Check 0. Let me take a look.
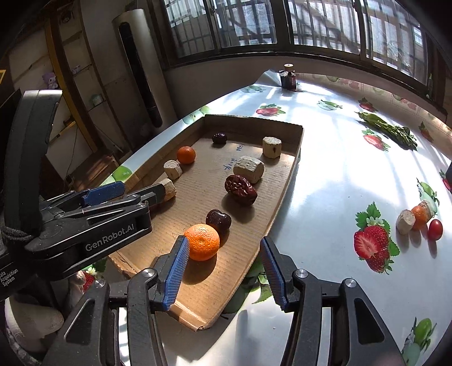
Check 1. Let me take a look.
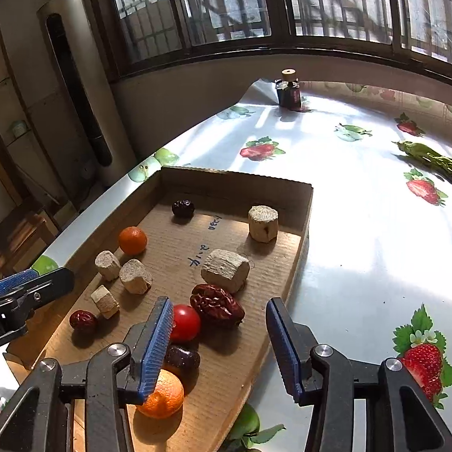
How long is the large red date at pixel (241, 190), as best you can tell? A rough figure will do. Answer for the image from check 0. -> About 44 millimetres, I think.
